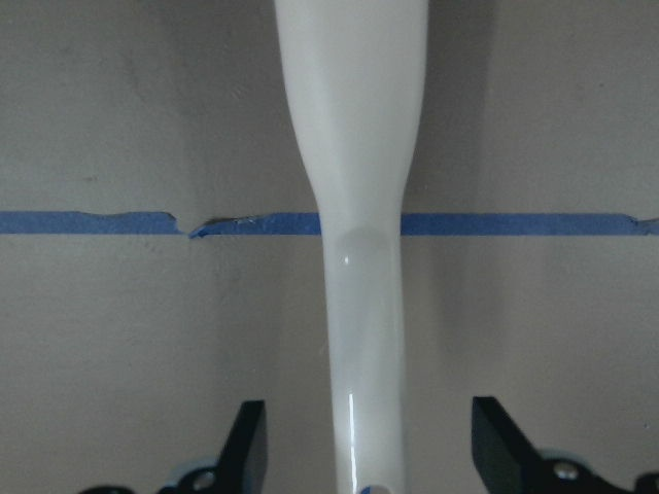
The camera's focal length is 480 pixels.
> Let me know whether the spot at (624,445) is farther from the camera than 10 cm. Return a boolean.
true
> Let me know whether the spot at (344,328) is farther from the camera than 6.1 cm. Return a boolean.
true
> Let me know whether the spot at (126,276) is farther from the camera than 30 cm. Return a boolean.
false
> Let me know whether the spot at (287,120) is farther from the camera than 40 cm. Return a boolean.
false
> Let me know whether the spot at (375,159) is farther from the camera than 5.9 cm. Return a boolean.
true
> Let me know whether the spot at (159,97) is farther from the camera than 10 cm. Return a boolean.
true
